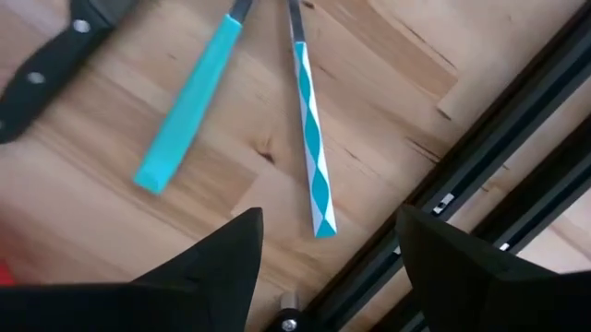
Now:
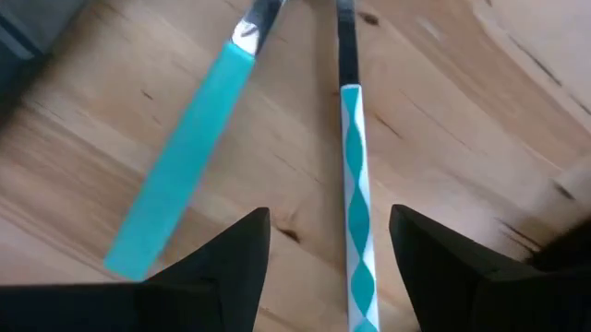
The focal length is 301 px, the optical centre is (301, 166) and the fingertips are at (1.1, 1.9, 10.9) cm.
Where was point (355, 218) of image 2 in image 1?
[310, 135]
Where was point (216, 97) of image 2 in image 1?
[216, 54]
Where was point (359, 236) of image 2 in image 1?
[314, 148]
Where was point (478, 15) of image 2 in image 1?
[370, 1]
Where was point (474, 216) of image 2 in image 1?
[392, 136]
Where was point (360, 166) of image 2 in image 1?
[310, 96]
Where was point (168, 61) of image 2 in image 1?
[186, 33]
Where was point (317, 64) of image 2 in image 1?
[278, 32]
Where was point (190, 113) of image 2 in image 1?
[199, 68]
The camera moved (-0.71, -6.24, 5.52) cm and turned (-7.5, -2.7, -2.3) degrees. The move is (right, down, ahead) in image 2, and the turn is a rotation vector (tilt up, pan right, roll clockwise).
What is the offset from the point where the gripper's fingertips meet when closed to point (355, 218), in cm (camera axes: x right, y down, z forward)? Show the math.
Match in image 1: (310, 135)
Lens distortion: small
Corrected for the turn = (310, 135) rotated by (7.5, 2.7, 2.3) degrees = (327, 95)
Shift in y = 95 - 218 = -123 px
Pixels from centre = 95 - 166 = -71 px
Depth = (focal length * move down - pixels from centre * move ahead) / shift = (301 * (-6.24) - (-71) * 5.52) / (-123) = (-1878.24 - (-391.92)) / (-123) = -1486.32 / (-123) = 12.1 cm
Right of the camera = (x - centre x) * depth / focal length = (355 - 301) * 12.1 / 301 = 2.2 cm
Down from the camera = (y - centre y) * depth / focal length = (218 - 166) * 12.1 / 301 = 2.1 cm
Offset = (right, down, depth) - fingertips = (2.2, 2.1, 12.1) - (1.1, 1.9, 10.9) = (1.1, 0.2, 1.2) cm
Between the fingers? maybe
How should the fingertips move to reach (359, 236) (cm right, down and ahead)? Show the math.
Match in image 1: (314, 148)
Lens distortion: small
Corrected for the turn = (314, 148) rotated by (7.5, 2.7, 2.3) degrees = (330, 109)
Shift in y = 109 - 236 = -127 px
Pixels from centre = 109 - 166 = -57 px
Depth = (focal length * move down - pixels from centre * move ahead) / shift = (301 * (-6.24) - (-57) * 5.52) / (-127) = (-1878.24 - (-314.64)) / (-127) = -1563.6 / (-127) = 12.3 cm
Right of the camera = (x - centre x) * depth / focal length = (359 - 301) * 12.3 / 301 = 2.4 cm
Down from the camera = (y - centre y) * depth / focal length = (236 - 166) * 12.3 / 301 = 2.9 cm
Offset = (right, down, depth) - fingertips = (2.4, 2.9, 12.3) - (1.1, 1.9, 10.9) = (1.3, 1.0, 1.4) cm
Between the fingers? maybe
